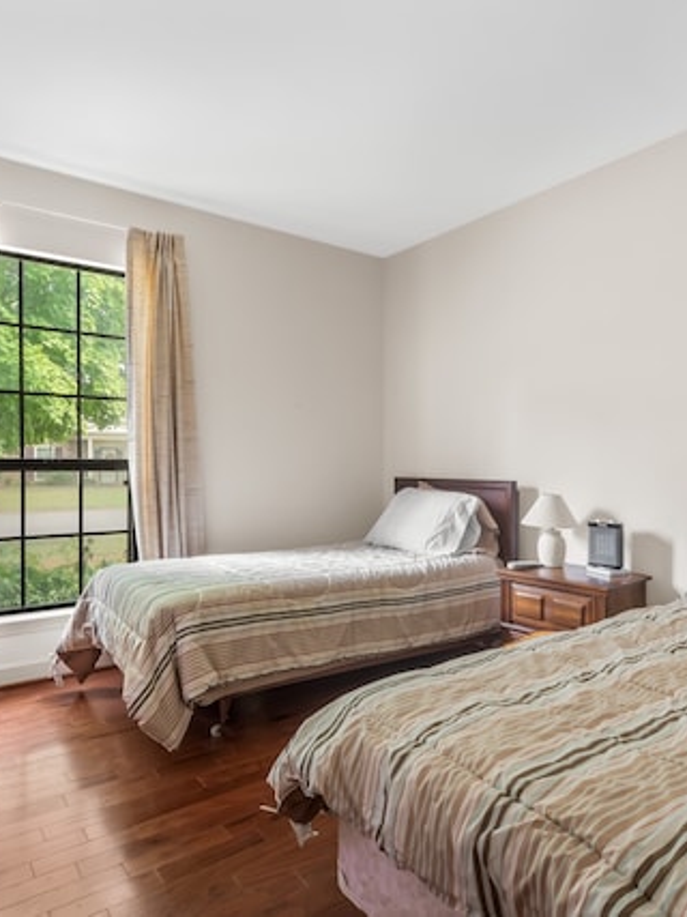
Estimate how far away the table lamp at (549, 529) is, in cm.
316.8
